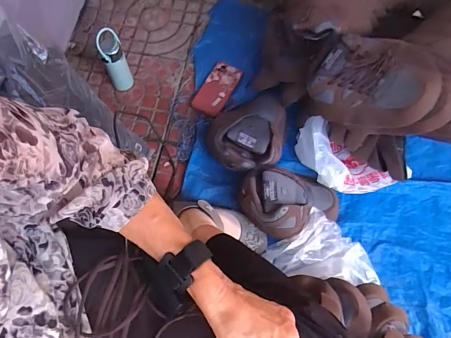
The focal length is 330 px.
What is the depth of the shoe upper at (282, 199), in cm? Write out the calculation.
Edges: (238, 201), (337, 201)
Actual size across the line of sight ~ 21.3 cm
Apparent size = 337 - 238 = 99 px
Distance from the camera = focal length * actual size / apparent size = 330 * 21.3 / 99 = 71.0 cm
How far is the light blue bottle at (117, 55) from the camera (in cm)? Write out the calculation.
Edges: (101, 28), (128, 90)
Actual size across the line of sight ~ 17.1 cm
Apparent size = sqrt((128 - 101)**2 + (90 - 28)**2) = 68 px
Distance from the camera = focal length * actual size / apparent size = 330 * 17.1 / 68 = 83.0 cm
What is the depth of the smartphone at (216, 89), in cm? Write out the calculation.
Edges: (231, 65), (203, 114)
Actual size across the line of sight ~ 14.7 cm
Apparent size = sqrt((231 - 203)**2 + (114 - 65)**2) = 56 px
Distance from the camera = focal length * actual size / apparent size = 330 * 14.7 / 56 = 86.6 cm
